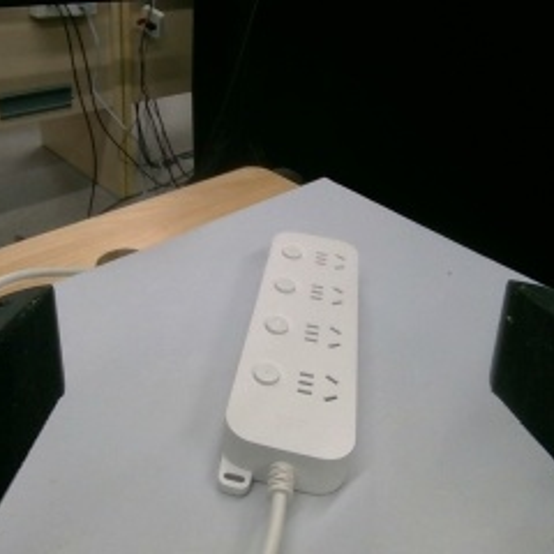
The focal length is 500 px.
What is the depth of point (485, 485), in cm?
26.8
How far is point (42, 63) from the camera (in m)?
1.299
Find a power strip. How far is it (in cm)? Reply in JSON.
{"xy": [292, 414], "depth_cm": 25.9}
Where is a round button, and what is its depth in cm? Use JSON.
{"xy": [264, 370], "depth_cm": 27.9}
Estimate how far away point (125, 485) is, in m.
0.253
